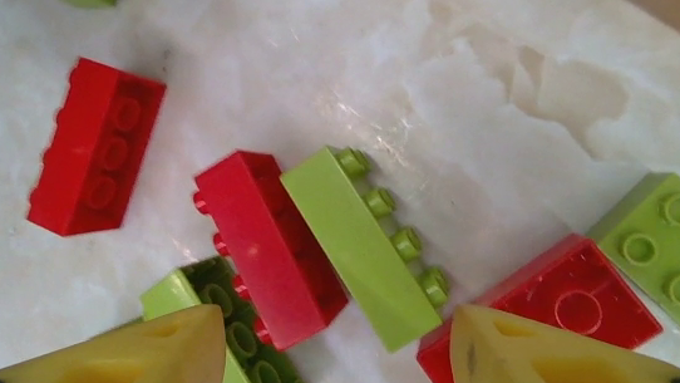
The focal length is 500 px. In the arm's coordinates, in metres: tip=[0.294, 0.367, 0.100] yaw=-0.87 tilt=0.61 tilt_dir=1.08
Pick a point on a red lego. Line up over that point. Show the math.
Red lego: pixel (93, 156)
Going straight down, the gripper lands at: (385, 281)
Gap right in the picture ≈ -0.104 m
Gap up in the picture ≈ 0.041 m
Picture right, in the arm's axes = (cos(yaw), sin(yaw)) = (cos(-0.87), sin(-0.87)) = (0.645, -0.764)
Picture up, in the arm's axes = (-sin(yaw), cos(yaw)) = (0.764, 0.645)
Move = gap right × picture right + gap up × picture up = -0.104 × (0.645, -0.764) + 0.041 × (0.764, 0.645) = (-0.036, 0.106) m
Goal = tip + move = (0.294, 0.367) + (-0.036, 0.106) = (0.258, 0.473) m
Length of the move = √((-0.036)² + 0.106²) = 0.112 m
Lined up already (within 0.02 m)? 0.112 ≥ 0.02, so no
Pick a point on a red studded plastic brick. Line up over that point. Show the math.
Red studded plastic brick: pixel (570, 289)
Going straight down, the gripper lands at: (385, 281)
Gap right in the picture ≈ 0.053 m
Gap up in the picture ≈ -0.002 m
Picture right, in the arm's axes = (cos(yaw), sin(yaw)) = (cos(-0.87), sin(-0.87)) = (0.645, -0.764)
Picture up, in the arm's axes = (-sin(yaw), cos(yaw)) = (0.764, 0.645)
Move = gap right × picture right + gap up × picture up = 0.053 × (0.645, -0.764) + (-0.002) × (0.764, 0.645) = (0.033, -0.042) m
Goal = tip + move = (0.294, 0.367) + (0.033, -0.042) = (0.327, 0.325) m
Length of the move = √(0.033² + (-0.042)²) = 0.053 m
Lined up already (within 0.02 m)? 0.053 ≥ 0.02, so no
